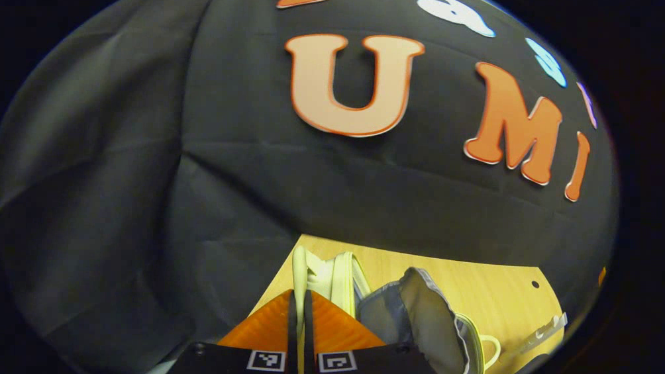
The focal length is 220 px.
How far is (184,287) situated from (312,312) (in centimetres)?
69.3

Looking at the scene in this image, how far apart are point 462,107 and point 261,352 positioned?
0.554 m

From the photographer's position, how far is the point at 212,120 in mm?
433

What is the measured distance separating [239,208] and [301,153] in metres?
0.258

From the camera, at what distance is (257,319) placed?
0.089 m

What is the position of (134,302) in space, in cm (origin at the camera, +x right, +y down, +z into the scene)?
(-54.5, 36.3, 30.7)

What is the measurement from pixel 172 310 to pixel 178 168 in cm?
55.6

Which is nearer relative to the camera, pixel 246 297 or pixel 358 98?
pixel 358 98

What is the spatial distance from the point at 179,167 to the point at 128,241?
0.279 meters

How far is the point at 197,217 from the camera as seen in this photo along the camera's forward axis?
0.525 meters

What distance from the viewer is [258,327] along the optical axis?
0.264 ft

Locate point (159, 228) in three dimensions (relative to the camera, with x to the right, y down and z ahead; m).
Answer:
(-0.482, 0.125, 0.440)

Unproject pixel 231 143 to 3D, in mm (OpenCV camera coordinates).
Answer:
(-239, -126, 462)

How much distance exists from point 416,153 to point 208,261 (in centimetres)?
68.8

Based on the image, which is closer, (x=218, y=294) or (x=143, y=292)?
(x=143, y=292)

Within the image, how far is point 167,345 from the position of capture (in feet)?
1.206

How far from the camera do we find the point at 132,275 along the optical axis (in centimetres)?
32.7

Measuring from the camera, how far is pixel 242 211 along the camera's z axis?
553 mm

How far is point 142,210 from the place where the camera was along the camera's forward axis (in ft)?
1.247

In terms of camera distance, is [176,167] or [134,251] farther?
[176,167]

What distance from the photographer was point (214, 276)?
0.551m
